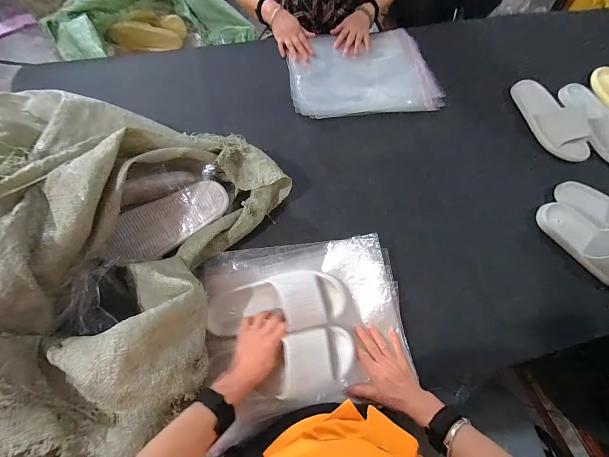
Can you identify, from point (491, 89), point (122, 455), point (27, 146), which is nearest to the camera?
point (122, 455)

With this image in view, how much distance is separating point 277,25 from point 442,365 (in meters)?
1.220

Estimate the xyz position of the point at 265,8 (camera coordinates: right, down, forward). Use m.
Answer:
(-0.116, -0.655, 0.804)

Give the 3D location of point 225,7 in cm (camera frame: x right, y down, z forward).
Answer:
(-32.1, -89.6, 109.4)

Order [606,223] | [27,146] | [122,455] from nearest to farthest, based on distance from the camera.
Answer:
[122,455] < [27,146] < [606,223]

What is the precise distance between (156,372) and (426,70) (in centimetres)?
96.8

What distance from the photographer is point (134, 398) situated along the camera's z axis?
363mm

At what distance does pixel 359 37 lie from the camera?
83.5 centimetres

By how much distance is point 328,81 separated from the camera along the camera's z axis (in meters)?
0.776

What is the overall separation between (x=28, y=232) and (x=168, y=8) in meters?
1.161

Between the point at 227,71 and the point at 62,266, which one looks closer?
the point at 62,266

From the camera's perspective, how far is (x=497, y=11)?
47.13 inches

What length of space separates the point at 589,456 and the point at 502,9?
67.30 inches

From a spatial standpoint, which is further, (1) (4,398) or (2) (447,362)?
(2) (447,362)

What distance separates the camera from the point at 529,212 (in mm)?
674

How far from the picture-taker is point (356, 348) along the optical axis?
0.512m

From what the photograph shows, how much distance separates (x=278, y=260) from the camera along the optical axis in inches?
21.70

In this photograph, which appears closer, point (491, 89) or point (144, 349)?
point (144, 349)

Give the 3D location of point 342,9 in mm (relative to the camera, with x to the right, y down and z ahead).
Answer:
(130, -756, 931)

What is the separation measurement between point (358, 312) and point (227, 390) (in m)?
0.274

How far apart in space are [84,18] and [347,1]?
0.882 metres

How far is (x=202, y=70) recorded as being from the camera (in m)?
0.805

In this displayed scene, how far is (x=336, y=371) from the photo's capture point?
472 millimetres
